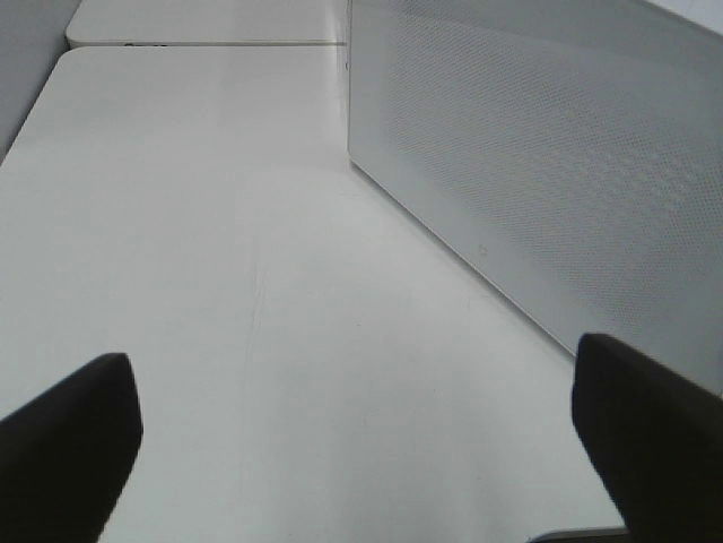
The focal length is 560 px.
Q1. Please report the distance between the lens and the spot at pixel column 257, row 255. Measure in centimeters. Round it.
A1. The spot at pixel column 257, row 255 sits about 47 cm away.

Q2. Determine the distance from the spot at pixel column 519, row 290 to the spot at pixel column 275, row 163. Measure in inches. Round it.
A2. approx 10 in

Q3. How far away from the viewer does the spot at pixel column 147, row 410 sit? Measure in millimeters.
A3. It's roughly 378 mm from the lens.

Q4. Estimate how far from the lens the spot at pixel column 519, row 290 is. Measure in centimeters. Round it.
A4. Roughly 42 cm.

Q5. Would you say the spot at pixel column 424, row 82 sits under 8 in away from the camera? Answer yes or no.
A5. no

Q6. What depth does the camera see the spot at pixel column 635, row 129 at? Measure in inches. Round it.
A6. It's about 11 in away.

